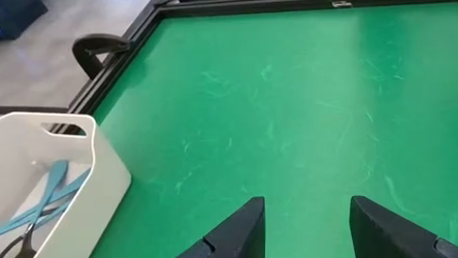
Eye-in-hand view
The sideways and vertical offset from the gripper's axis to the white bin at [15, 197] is 30.4 centimetres left and 11.7 centimetres down.
